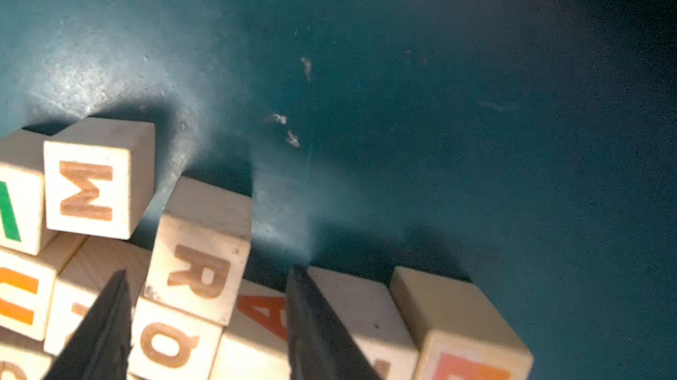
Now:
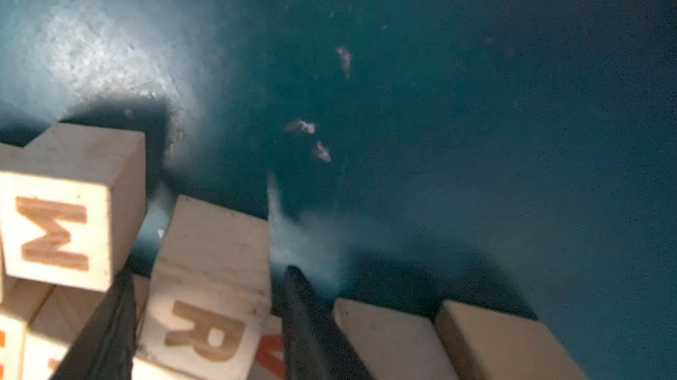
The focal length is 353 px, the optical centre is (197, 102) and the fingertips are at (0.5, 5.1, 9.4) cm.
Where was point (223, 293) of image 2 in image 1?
[213, 236]
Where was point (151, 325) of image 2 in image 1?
[157, 267]
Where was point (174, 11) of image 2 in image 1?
[180, 30]
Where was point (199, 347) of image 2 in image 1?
[194, 286]
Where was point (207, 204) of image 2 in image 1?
[203, 183]
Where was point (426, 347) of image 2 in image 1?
[379, 301]
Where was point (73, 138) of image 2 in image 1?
[99, 124]
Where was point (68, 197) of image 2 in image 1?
[99, 159]
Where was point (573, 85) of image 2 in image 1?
[472, 86]
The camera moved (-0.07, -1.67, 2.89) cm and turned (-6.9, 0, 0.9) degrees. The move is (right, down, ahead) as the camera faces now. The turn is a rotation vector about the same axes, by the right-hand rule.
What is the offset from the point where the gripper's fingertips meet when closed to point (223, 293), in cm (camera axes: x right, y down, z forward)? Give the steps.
In image 1: (213, 236)
Lens distortion: small
Without the rotation = (213, 236) rotated by (6.9, 0, -0.9) degrees = (214, 189)
Parallax in y = 189 - 293 = -104 px
Pixels from centre = 189 - 102 = 87 px
Depth = (focal length * move down - pixels from centre * move ahead) / parallax = (353 * (-1.67) - 87 * 2.89) / (-104) = (-589.51 - 251.43) / (-104) = -840.94 / (-104) = 8.1 cm
Right of the camera: about 0.6 cm
Down from the camera: about 4.1 cm
From the fingertips = (right, down, depth) - fingertips = (0.6, 4.1, 8.1) - (0.5, 5.1, 9.4) = (0.1, -1.0, -1.3) cm
Between the fingers? maybe
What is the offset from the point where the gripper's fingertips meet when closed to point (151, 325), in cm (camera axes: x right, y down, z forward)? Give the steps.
In image 1: (157, 267)
Lens distortion: small
Without the rotation = (157, 267) rotated by (6.9, 0, -0.9) degrees = (161, 218)
Parallax in y = 218 - 325 = -107 px
Pixels from centre = 218 - 102 = 116 px
Depth = (focal length * move down - pixels from centre * move ahead) / parallax = (353 * (-1.67) - 116 * 2.89) / (-107) = (-589.51 - 335.24) / (-107) = -924.75 / (-107) = 8.6 cm
Right of the camera: about -1.1 cm
Down from the camera: about 5.1 cm
From the fingertips = (right, down, depth) - fingertips = (-1.1, 5.1, 8.6) - (0.5, 5.1, 9.4) = (-1.6, 0.0, -0.8) cm
Between the fingers? yes
